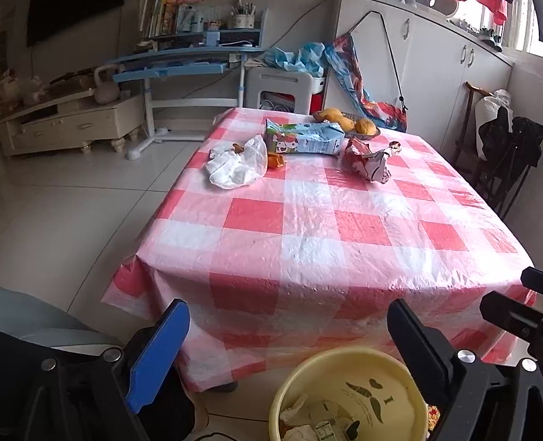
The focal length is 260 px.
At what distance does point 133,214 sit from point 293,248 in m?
0.908

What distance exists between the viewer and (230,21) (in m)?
1.119

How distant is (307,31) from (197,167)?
1.393 metres

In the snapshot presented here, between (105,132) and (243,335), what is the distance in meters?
1.552

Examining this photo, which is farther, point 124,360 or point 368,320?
point 368,320

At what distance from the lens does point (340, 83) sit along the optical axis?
3.875 feet

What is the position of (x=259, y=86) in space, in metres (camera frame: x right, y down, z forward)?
(-0.068, -0.705, 1.232)

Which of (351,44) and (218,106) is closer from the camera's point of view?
(351,44)

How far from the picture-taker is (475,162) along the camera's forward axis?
105.7cm

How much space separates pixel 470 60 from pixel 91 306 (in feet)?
6.885

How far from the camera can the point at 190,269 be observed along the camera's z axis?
0.201 m

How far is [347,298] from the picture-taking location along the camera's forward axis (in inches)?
8.04

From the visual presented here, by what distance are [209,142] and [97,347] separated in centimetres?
38.4

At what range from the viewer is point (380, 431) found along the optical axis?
12.14 inches

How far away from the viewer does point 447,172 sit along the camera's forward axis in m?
0.429

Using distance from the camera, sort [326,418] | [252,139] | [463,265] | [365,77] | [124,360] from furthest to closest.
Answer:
1. [365,77]
2. [326,418]
3. [252,139]
4. [463,265]
5. [124,360]

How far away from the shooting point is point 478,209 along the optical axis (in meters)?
0.324

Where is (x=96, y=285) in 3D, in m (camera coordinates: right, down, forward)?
(-0.545, 0.193, 0.647)

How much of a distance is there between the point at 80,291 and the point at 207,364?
607 millimetres

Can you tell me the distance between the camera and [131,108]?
4.299 feet

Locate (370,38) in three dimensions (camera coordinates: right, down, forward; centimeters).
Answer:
(48.6, -94.5, 100.9)

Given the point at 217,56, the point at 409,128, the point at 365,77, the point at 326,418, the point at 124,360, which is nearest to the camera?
the point at 124,360

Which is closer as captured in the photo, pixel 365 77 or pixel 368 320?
pixel 368 320
